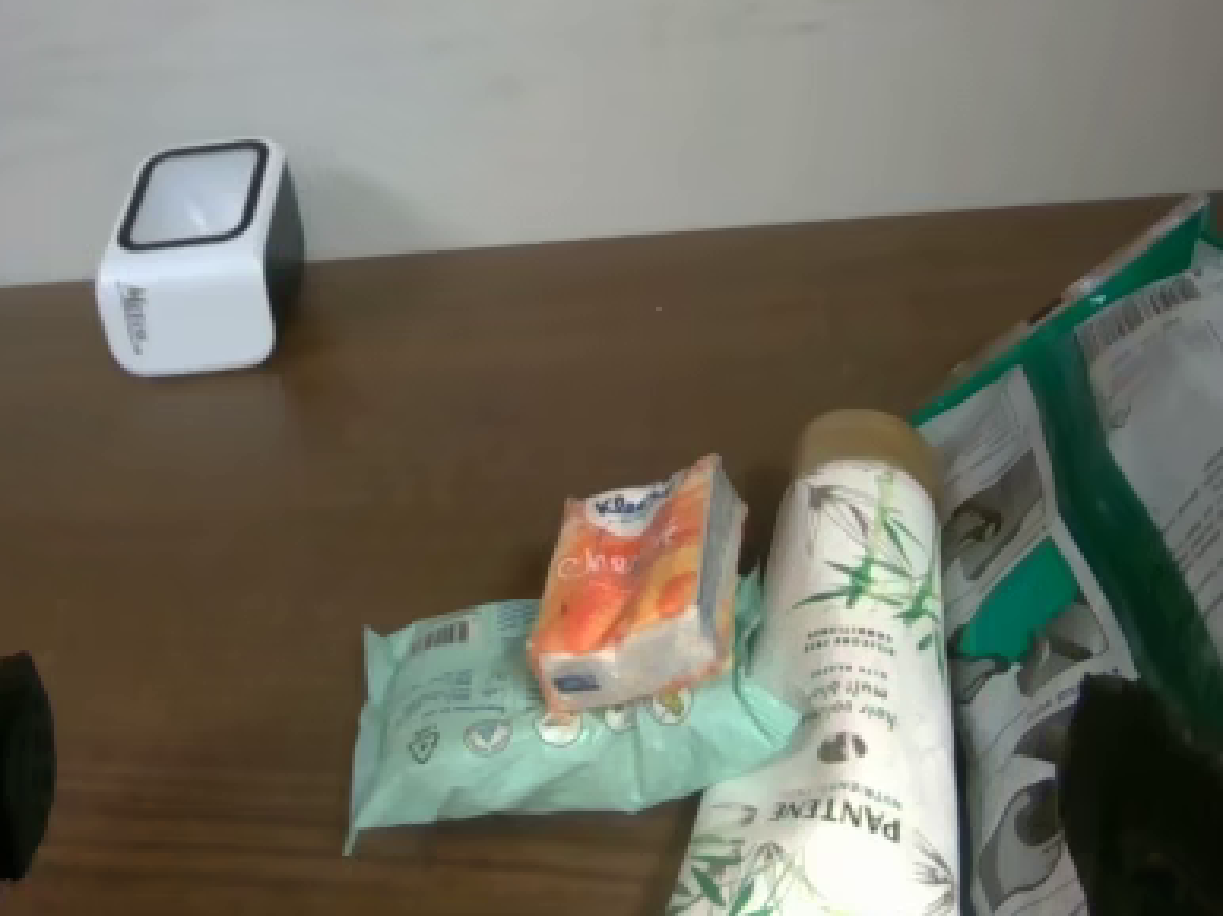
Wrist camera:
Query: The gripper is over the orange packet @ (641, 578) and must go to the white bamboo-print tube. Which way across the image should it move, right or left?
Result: right
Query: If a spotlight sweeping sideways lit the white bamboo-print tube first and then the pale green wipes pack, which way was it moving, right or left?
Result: left
